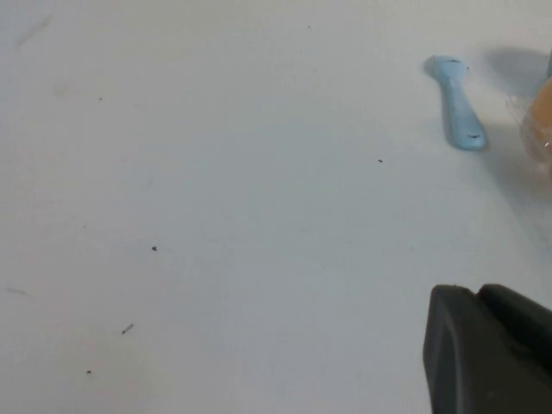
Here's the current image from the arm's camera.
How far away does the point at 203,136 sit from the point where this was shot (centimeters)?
35.9
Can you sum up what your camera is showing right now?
I see a mostly empty, pale surface with dark specks, a small light blue utensil-like object, part of something orange at the right edge, and a dark gripper part in the lower right corner.
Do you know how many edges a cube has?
12 edges
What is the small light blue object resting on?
It is resting on a pale, speckled flat surface.
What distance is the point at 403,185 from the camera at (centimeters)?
33.8
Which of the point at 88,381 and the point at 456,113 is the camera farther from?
point at 456,113
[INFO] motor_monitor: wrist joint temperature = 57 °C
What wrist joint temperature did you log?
57 °C
